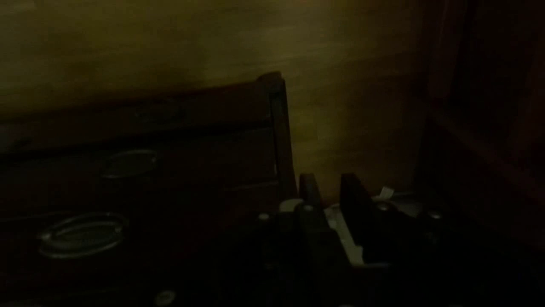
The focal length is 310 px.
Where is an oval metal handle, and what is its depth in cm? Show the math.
Location: (83, 236)
Edge pixels: (40, 244), (123, 228)
Size in the image = sqrt((123 - 40)^2 + (244 - 228)^2) = 85 px
Physical size: about 9.8 cm
Depth = focal length * physical size / size in the image = 310 * 9.8 / 85 = 35.7 cm
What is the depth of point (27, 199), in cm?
45.5
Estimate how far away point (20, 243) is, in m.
0.372
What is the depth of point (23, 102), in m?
0.892
